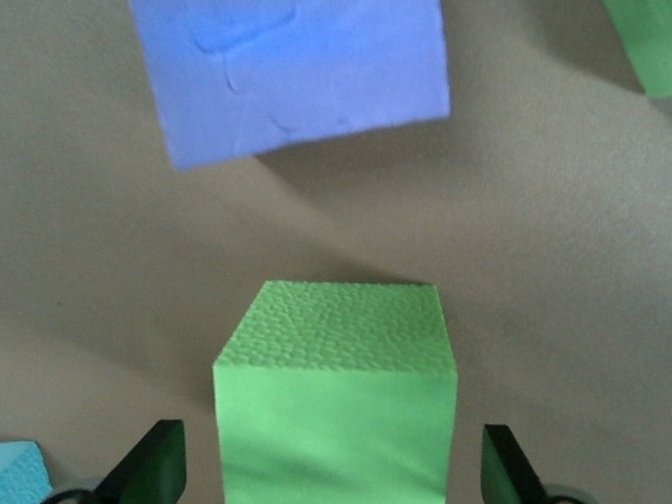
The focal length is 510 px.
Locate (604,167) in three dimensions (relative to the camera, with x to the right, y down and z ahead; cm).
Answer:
(8.7, -2.7, 15.8)

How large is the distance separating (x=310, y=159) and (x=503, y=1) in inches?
2.98

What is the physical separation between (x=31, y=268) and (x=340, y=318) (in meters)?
0.119

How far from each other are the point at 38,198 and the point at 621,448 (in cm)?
23.4

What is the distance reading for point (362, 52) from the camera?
0.101m

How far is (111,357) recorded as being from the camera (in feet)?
0.643

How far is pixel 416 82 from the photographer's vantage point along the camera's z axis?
0.102 meters

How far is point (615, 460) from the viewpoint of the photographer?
0.189m

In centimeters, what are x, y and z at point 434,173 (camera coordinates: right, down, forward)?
(3.2, -2.6, 16.5)

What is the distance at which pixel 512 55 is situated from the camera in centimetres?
15.2

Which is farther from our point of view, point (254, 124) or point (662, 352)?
point (662, 352)

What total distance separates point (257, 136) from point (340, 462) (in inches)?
3.26

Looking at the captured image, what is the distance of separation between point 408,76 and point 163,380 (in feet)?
0.496

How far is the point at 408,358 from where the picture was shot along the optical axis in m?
0.127

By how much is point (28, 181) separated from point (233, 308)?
82 mm

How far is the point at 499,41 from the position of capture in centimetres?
15.1

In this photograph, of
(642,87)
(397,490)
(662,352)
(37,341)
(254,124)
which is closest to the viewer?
(254,124)

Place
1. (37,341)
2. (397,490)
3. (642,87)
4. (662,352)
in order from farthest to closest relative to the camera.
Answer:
(37,341) → (662,352) → (642,87) → (397,490)

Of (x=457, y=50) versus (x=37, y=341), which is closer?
(x=457, y=50)

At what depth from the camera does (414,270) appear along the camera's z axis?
17.4 cm

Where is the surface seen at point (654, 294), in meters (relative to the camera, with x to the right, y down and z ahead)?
(0.111, 0.015, 0.169)

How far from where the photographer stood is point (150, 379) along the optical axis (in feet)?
0.647

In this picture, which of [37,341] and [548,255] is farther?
[37,341]
